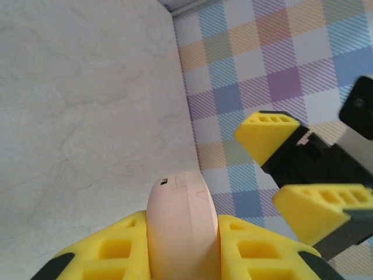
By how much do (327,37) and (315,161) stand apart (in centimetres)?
59.3

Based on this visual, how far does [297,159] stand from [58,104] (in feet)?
1.010

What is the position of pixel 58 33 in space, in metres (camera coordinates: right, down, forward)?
(-0.185, -0.160, 0.336)

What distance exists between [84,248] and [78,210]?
28.3 centimetres

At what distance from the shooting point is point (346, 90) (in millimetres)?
622

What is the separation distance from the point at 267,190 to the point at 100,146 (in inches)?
21.65

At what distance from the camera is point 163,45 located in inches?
25.96

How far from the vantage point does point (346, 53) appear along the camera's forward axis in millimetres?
616

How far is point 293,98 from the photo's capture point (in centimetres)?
67.6

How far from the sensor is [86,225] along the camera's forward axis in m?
0.322

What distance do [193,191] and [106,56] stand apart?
409 mm

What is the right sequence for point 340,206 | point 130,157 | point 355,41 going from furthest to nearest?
point 355,41, point 130,157, point 340,206

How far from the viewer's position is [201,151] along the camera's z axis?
799 millimetres

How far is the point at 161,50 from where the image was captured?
0.642 m

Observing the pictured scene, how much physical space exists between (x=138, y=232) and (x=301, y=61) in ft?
2.412

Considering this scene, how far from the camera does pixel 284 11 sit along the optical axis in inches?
26.39

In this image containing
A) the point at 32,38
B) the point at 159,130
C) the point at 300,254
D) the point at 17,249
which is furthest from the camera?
the point at 159,130

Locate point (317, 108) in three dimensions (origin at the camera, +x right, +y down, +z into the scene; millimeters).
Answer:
(385, -92, 652)

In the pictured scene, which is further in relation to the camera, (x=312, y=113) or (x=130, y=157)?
(x=312, y=113)

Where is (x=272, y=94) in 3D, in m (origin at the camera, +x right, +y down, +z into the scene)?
(0.275, -0.141, 0.698)

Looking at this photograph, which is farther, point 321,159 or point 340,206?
point 321,159

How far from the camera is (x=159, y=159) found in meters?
0.529

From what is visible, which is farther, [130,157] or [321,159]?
[130,157]
